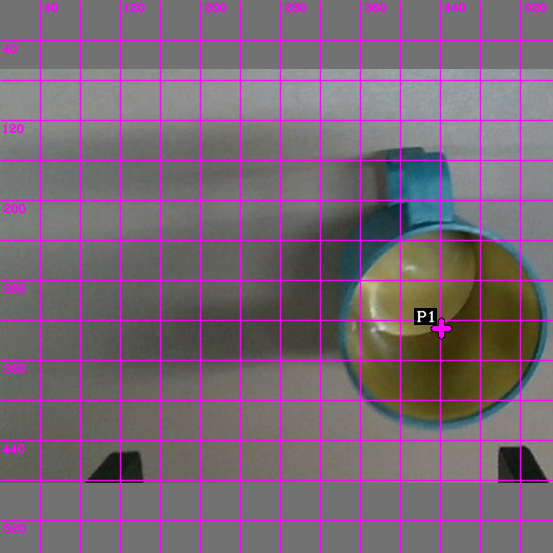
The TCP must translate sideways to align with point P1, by 2 inches to the right.
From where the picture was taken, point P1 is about 13 inches away.
